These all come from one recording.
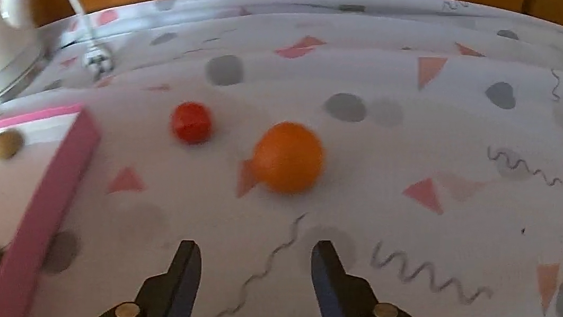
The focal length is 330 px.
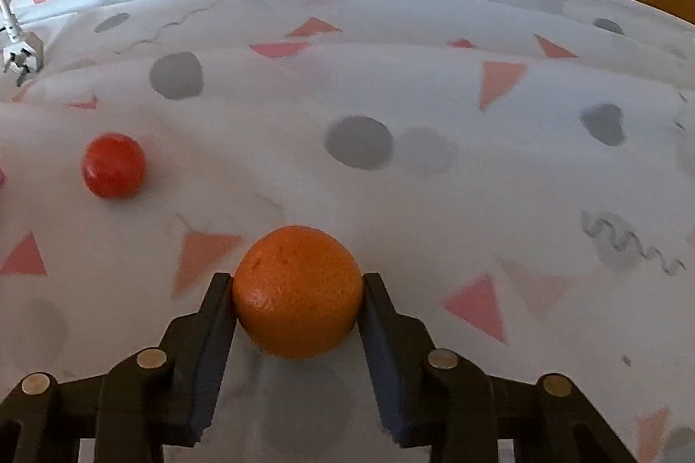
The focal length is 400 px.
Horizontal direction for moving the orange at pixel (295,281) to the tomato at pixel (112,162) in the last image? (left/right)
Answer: left
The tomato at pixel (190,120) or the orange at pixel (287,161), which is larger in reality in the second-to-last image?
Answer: orange
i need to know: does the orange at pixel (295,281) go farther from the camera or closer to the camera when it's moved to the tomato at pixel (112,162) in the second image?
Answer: farther
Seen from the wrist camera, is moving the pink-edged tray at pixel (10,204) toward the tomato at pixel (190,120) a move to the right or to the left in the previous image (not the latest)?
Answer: right
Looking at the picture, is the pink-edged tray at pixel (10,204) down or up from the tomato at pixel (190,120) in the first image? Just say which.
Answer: down
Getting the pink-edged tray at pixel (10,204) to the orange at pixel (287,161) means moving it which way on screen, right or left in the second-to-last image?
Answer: right
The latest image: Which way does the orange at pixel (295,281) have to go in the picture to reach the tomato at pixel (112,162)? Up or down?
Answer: up
